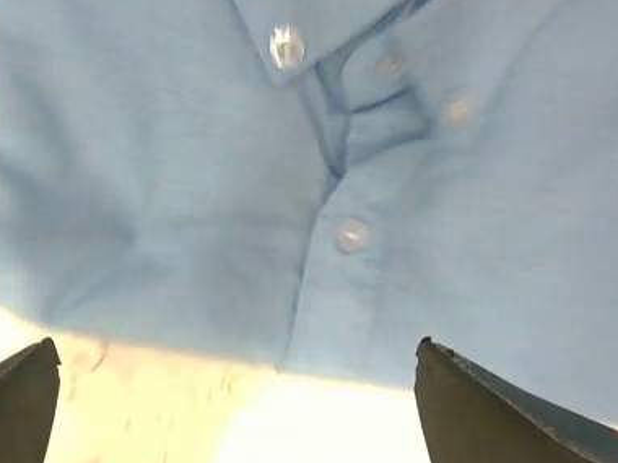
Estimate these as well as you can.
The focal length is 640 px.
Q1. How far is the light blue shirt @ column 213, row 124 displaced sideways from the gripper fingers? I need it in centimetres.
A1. left 0.8

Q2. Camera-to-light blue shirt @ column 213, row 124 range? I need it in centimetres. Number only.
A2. 24.9

